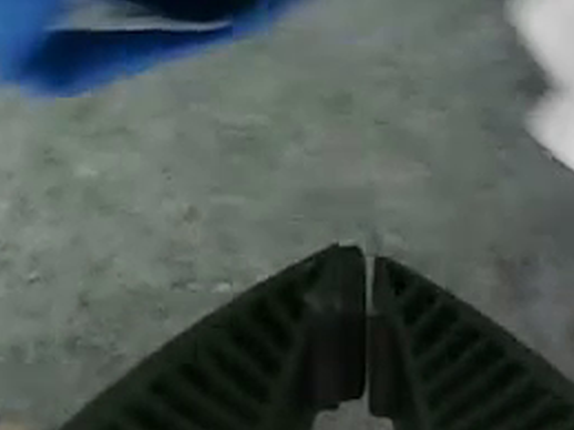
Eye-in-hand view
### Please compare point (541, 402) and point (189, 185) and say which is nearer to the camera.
Point (541, 402).

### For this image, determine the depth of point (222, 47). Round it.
0.24 meters.

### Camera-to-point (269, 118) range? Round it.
0.24 meters.

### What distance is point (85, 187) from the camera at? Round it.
0.24 meters.

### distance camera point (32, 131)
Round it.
0.24 meters.

